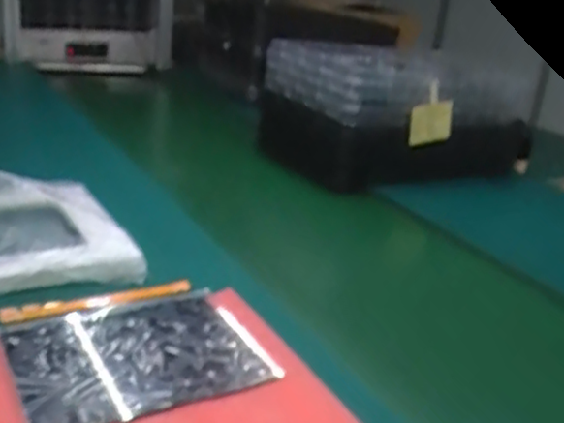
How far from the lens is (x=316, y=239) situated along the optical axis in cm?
150.0

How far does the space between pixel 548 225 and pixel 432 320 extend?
32.8 centimetres

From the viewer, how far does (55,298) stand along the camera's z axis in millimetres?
814

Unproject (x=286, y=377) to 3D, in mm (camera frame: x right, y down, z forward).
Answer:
(4, 163, 654)

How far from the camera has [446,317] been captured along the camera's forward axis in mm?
1498

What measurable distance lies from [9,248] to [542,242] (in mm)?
1088

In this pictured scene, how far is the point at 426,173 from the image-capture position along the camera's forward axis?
4.954 feet

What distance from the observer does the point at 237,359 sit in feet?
2.25

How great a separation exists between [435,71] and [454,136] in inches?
6.11

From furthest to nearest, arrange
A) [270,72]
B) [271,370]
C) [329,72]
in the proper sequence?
[270,72] → [329,72] → [271,370]

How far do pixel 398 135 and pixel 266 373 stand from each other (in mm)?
874

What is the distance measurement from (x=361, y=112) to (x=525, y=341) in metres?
0.62

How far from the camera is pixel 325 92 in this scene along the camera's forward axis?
4.736 feet

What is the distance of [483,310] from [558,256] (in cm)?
19.9

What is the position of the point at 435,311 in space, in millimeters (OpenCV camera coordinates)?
(346, 225, 1500)

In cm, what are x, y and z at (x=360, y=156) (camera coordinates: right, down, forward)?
(16.9, -11.8, 142.7)

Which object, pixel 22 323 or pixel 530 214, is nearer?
pixel 22 323

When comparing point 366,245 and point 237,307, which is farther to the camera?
point 366,245

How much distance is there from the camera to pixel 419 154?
1.47 meters

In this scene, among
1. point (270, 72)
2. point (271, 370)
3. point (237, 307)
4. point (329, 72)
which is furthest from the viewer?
point (270, 72)

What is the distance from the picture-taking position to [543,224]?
4.778 ft

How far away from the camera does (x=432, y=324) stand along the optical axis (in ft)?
4.92
